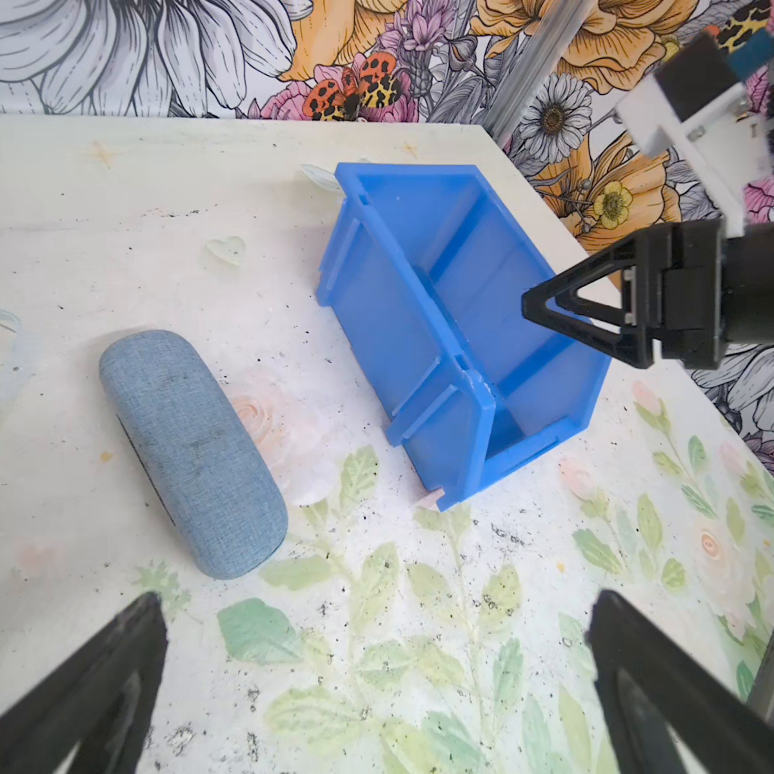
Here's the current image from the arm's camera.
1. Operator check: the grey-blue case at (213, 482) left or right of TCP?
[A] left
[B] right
A
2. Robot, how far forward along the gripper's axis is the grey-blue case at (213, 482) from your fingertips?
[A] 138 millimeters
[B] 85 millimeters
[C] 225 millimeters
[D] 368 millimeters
A
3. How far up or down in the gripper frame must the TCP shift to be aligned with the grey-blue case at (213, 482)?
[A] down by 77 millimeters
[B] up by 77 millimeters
A
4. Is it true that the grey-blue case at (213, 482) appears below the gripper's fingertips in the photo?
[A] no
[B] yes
A
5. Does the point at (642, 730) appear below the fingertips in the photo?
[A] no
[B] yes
B
